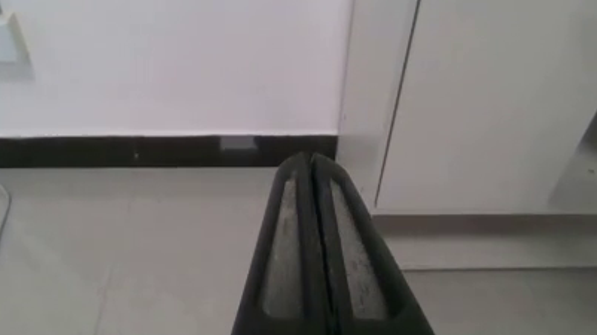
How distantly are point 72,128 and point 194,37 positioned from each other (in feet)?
0.800

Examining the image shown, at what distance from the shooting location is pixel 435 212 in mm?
594

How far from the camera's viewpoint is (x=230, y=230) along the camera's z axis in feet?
2.309

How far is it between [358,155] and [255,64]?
0.203 meters

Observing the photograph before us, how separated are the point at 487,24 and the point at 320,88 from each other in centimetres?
31.8

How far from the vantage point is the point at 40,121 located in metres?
0.724

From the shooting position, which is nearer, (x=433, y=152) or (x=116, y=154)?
(x=433, y=152)

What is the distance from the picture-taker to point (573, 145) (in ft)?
1.795

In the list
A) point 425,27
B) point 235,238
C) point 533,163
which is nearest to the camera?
point 425,27

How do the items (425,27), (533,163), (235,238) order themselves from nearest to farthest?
1. (425,27)
2. (533,163)
3. (235,238)

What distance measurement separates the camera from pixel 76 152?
2.470 feet

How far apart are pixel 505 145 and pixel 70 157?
0.620 metres

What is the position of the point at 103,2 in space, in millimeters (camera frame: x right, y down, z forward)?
(-255, -215, 633)

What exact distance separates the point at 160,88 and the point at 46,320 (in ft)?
1.148

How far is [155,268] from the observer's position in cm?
64.5

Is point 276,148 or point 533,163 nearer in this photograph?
point 533,163

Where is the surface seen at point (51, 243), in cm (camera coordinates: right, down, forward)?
(-34.8, 10.6, 66.3)

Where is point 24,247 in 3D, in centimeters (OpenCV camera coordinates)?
(-38.2, 11.2, 65.4)

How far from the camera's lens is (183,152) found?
2.535 ft

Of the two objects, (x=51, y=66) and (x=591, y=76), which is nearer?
(x=591, y=76)

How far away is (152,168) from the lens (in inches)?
30.77

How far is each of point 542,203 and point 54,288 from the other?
62.1 cm

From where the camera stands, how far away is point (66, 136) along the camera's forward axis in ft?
2.424
